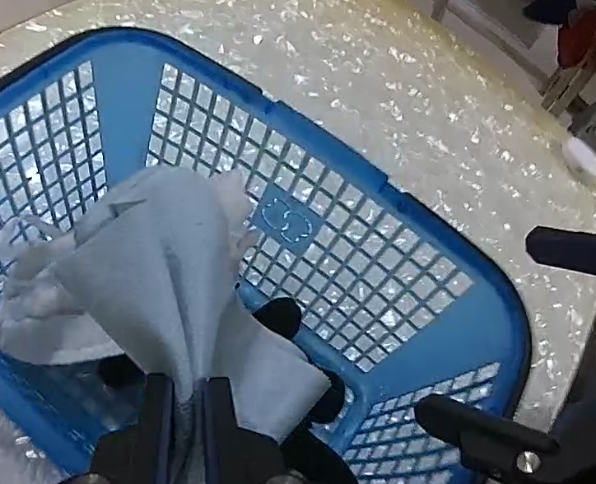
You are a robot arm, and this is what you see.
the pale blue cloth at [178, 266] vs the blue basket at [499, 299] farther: The blue basket
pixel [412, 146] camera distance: 46 cm
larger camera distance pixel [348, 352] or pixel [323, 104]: Pixel [323, 104]
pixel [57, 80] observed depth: 22 cm
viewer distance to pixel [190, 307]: 12 cm
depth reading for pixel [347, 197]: 25 cm
